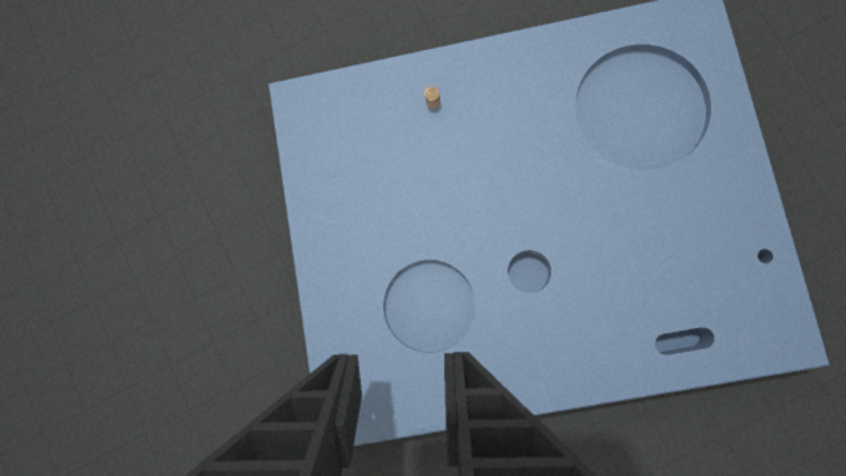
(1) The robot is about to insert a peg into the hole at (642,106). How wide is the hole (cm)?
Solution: About 4 cm.
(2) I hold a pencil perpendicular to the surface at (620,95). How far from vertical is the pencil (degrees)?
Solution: About 0°.
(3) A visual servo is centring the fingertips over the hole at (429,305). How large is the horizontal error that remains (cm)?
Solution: About 2 cm.
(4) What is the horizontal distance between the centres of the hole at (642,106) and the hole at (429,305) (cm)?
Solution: About 9 cm.
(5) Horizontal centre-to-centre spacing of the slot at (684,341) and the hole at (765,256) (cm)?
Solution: About 4 cm.
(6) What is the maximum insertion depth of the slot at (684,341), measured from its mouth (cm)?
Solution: About 1 cm.
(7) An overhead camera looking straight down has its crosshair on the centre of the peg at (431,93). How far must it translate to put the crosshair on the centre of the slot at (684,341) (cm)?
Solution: About 11 cm.
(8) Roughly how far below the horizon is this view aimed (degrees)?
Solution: About 80°.
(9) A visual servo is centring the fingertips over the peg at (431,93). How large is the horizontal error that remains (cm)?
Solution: About 9 cm.
